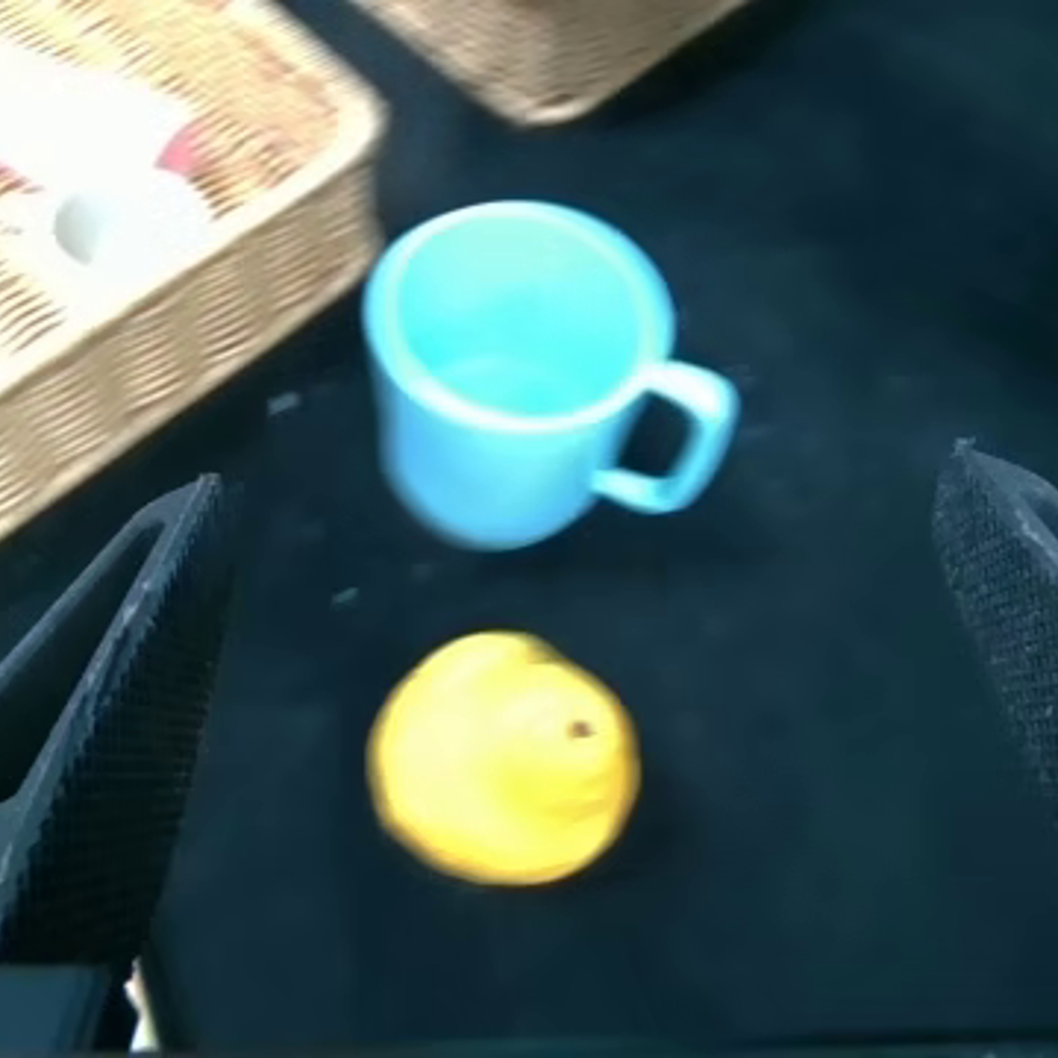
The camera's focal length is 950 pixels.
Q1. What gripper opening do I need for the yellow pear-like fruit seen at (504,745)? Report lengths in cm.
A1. 7.3 centimetres

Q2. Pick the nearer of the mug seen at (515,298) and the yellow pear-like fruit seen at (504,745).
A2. The yellow pear-like fruit

